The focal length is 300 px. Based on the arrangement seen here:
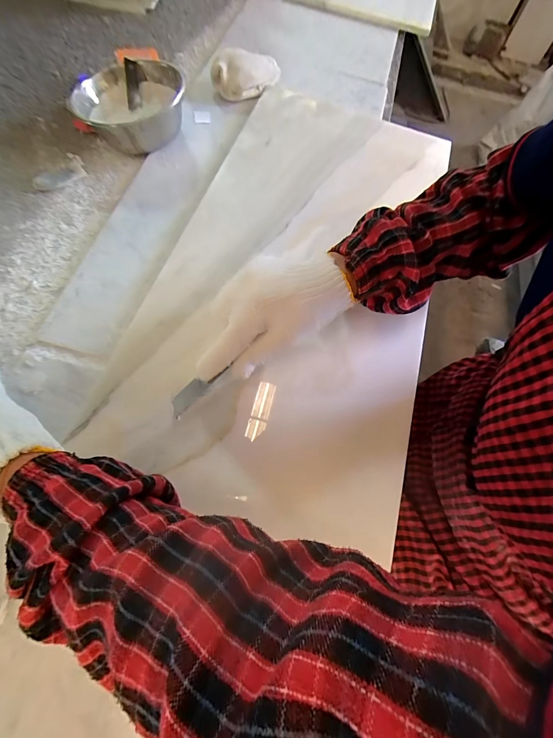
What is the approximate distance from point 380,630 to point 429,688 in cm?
1.8

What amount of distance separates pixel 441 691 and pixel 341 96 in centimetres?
69.1

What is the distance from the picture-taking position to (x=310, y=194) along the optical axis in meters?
0.402

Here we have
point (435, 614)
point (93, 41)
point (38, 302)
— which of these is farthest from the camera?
point (93, 41)

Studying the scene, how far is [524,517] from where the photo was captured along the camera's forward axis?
0.718ft

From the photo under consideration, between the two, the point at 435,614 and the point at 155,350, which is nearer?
the point at 435,614

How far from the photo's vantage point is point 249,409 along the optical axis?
11.50 inches

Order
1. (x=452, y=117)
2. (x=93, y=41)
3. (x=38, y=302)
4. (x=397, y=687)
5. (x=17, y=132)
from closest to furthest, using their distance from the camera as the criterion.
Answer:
(x=397, y=687), (x=38, y=302), (x=17, y=132), (x=93, y=41), (x=452, y=117)

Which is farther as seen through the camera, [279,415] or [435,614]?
[279,415]

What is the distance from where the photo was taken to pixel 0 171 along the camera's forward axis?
408mm

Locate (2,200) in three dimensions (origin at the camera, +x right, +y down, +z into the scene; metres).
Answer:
(-0.353, -0.217, 0.388)

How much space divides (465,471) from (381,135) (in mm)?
484

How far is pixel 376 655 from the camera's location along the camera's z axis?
0.287ft

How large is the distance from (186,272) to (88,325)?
0.119 metres

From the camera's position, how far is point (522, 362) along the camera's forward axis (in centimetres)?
21.8

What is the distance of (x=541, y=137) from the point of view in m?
0.236

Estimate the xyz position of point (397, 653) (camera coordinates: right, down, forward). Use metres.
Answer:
(0.036, 0.083, 0.088)

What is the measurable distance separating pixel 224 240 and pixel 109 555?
32.5 centimetres

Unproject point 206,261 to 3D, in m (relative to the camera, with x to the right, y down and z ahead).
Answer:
(-0.081, -0.124, 0.348)

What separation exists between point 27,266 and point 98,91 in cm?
29.0

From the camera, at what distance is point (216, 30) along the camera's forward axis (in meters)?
0.597

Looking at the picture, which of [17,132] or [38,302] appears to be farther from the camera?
[17,132]

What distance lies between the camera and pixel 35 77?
48.9 centimetres
